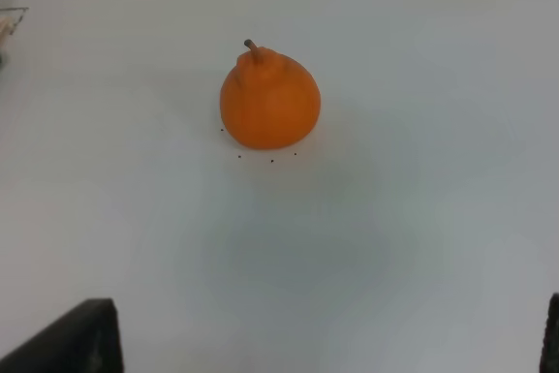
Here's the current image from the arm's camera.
the orange aperture needed: 8.3 centimetres
